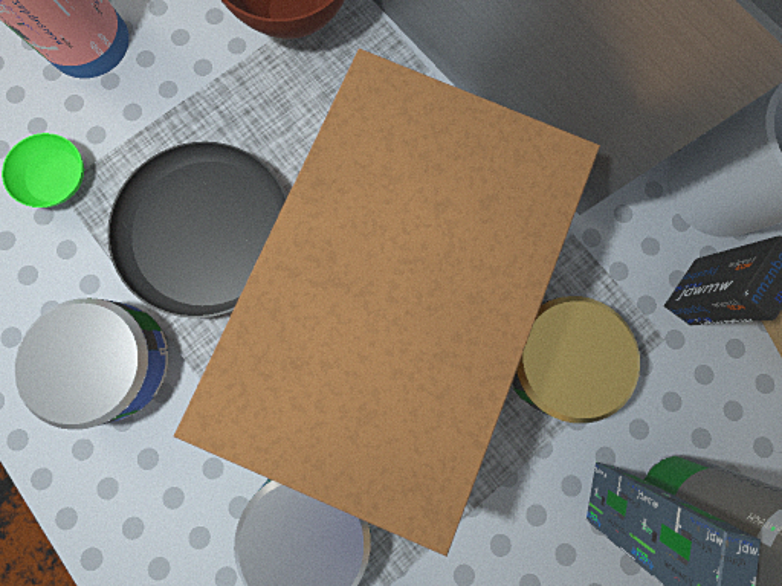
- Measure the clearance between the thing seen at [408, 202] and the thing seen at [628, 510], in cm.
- About 11 cm
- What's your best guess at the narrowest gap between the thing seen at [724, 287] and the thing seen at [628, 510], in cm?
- About 12 cm
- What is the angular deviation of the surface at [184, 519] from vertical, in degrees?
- About 90°
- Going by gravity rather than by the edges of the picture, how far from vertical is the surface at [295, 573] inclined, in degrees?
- About 90°
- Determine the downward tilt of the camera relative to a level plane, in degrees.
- About 82°
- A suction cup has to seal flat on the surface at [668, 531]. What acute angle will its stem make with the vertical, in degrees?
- About 90°
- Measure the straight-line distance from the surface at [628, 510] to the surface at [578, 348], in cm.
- About 10 cm
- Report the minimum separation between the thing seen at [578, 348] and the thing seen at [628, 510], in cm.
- About 4 cm
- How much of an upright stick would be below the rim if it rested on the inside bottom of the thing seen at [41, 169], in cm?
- About 1 cm
